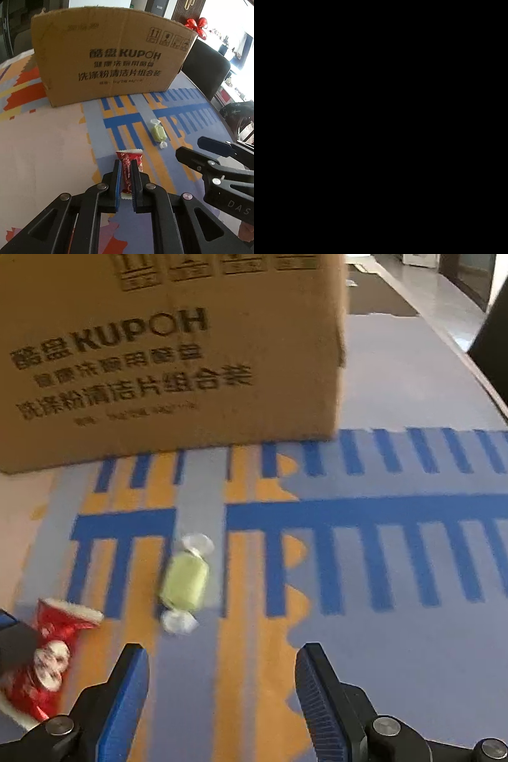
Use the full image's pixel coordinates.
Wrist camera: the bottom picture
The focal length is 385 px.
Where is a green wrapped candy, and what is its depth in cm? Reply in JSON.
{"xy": [183, 583], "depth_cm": 16.6}
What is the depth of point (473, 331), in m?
1.613
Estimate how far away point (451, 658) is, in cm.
13.6
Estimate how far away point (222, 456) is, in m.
0.218
